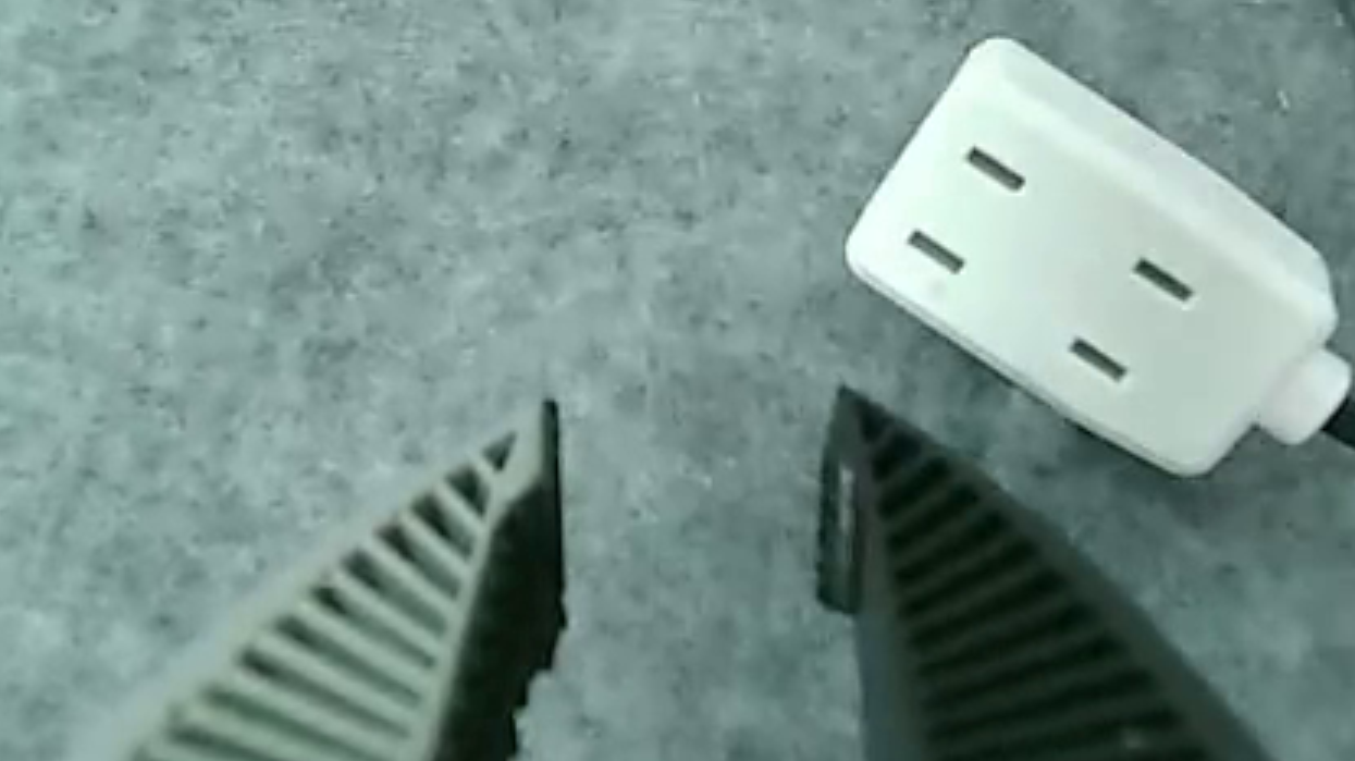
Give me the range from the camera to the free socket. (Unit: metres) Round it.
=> 0.16m.
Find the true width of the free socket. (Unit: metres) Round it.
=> 0.03m.
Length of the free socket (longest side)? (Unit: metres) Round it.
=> 0.06m.
